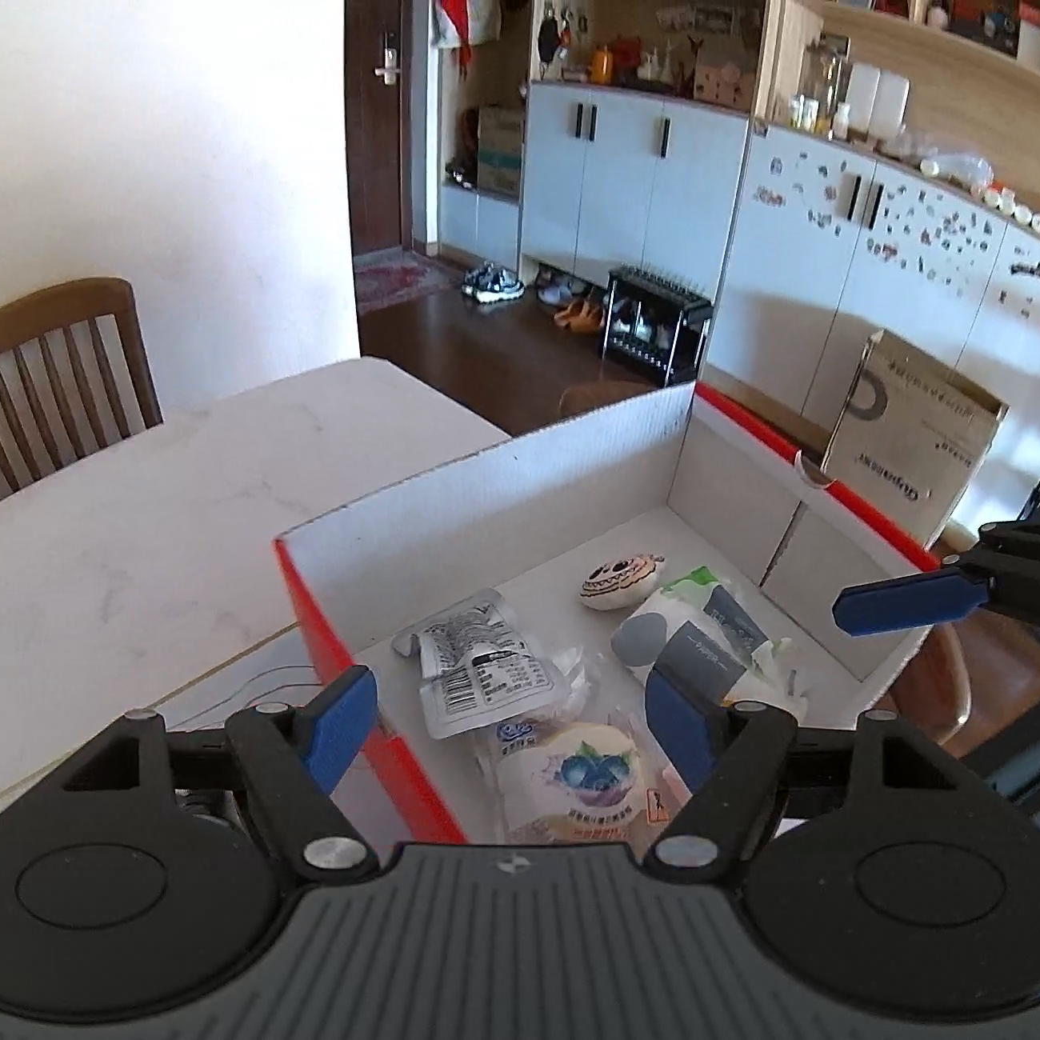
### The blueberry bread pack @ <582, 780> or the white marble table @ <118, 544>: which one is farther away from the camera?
The white marble table, I'd say.

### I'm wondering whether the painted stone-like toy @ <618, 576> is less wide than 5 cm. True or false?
true

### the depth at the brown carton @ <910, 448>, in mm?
I'd say 1381 mm.

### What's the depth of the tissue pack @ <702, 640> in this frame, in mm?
Maybe 299 mm.

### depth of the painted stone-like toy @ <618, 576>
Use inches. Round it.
Approximately 14 in.

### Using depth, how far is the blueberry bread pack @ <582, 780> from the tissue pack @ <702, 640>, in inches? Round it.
Around 4 in.

